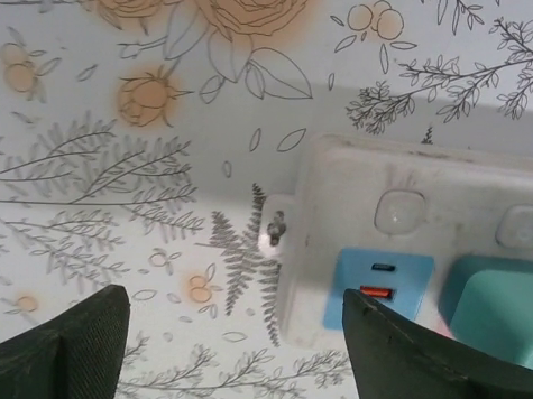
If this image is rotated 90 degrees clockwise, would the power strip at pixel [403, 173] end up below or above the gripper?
below
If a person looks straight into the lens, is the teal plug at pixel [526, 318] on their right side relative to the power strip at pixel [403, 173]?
no
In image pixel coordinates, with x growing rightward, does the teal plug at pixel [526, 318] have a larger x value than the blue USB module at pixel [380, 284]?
yes
